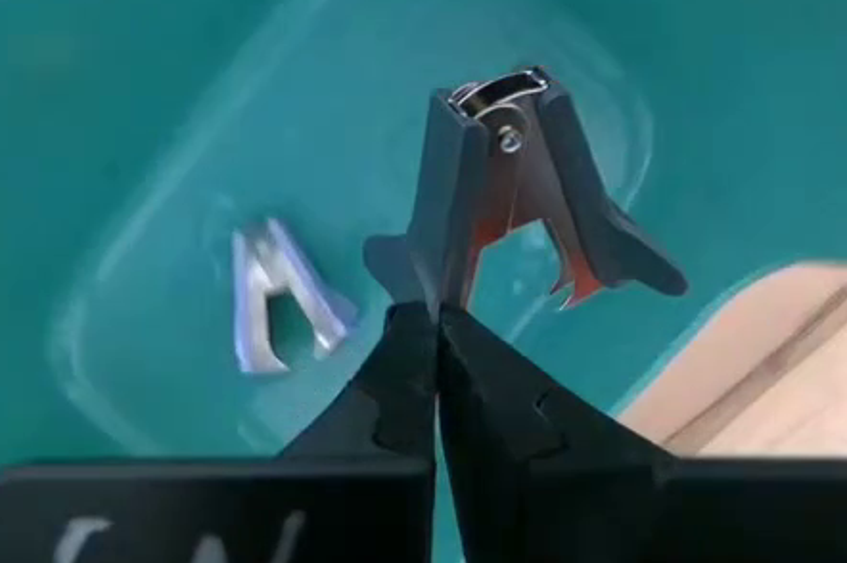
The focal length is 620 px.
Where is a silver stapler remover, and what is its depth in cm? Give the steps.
Pixel: (253, 318)
Edges: (234, 296), (340, 296)
Size in the image = 340 - 234 = 106 px
True size ≈ 3.9 cm
Depth = focal length * true size / size in the image = 620 * 3.9 / 106 = 22.8 cm
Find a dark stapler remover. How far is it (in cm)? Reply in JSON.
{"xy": [518, 198], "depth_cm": 12.2}
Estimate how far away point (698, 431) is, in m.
0.23
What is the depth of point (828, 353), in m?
0.22
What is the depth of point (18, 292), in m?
0.23
